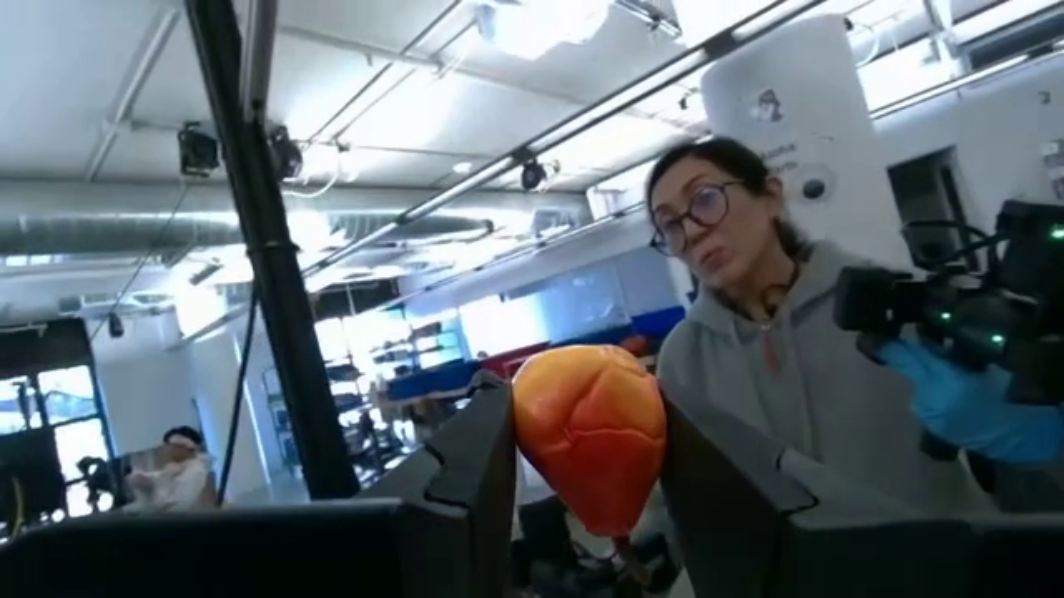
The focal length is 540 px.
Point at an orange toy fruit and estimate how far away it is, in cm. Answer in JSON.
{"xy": [589, 409], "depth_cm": 8.8}
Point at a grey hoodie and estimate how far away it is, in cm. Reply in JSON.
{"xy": [782, 372], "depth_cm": 62.6}
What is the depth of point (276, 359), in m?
0.492
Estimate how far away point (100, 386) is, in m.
4.175
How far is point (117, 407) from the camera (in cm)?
417.6
